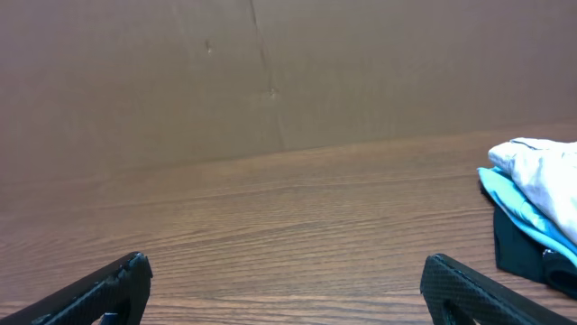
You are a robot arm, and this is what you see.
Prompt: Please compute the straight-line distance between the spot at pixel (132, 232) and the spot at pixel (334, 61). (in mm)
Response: approximately 462 millimeters

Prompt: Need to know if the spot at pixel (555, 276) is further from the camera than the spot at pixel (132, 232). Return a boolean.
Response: false

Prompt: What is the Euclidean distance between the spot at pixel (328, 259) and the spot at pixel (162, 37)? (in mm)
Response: approximately 502 millimeters

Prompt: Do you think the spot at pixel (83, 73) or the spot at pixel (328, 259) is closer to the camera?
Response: the spot at pixel (328, 259)

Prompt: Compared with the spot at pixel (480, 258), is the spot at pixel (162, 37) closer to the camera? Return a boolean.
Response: false

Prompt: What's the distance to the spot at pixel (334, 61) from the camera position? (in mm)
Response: approximately 549 millimeters

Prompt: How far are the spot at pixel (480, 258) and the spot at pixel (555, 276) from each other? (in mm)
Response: approximately 58 millimeters

